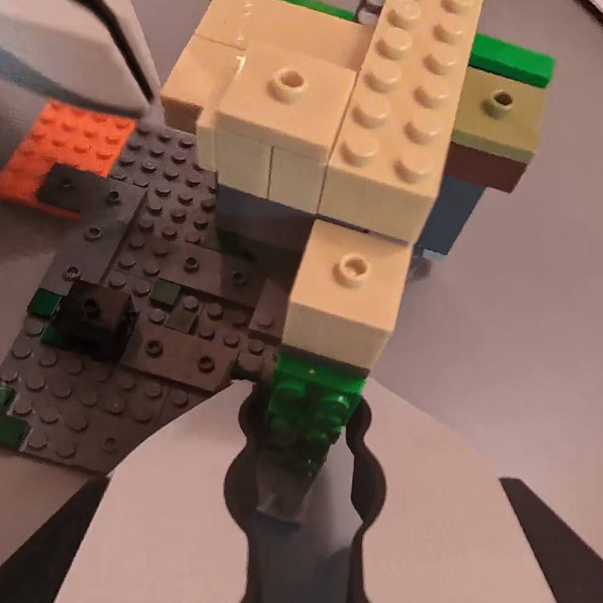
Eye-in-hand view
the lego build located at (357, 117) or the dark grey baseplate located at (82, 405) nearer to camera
lego build
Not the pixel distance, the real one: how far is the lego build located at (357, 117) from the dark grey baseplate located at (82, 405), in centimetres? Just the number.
11.2
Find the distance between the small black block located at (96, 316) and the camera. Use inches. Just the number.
6.1
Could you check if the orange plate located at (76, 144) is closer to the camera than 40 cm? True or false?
True.
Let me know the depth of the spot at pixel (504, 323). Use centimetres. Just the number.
19.0
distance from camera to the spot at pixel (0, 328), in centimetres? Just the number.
16.5
